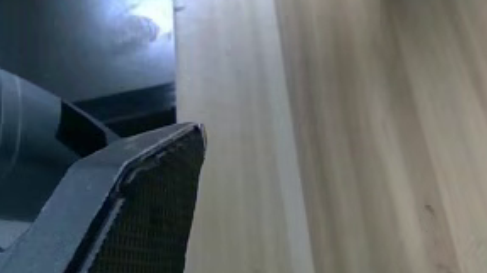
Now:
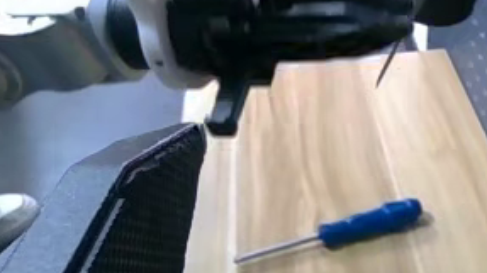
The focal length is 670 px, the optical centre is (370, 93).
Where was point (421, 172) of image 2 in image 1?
out of view
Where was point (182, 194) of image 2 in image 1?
on the gripper
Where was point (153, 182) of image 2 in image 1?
on the gripper
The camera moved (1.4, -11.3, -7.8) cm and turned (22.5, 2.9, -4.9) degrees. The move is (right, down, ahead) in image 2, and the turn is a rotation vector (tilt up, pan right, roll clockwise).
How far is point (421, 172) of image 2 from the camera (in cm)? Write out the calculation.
Match in image 1: out of view, so can't triangulate
Depth ≈ 57.5 cm
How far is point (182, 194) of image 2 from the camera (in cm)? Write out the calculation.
Match in image 1: it moves with the camera, so can't triangulate
Depth ≈ 9.4 cm
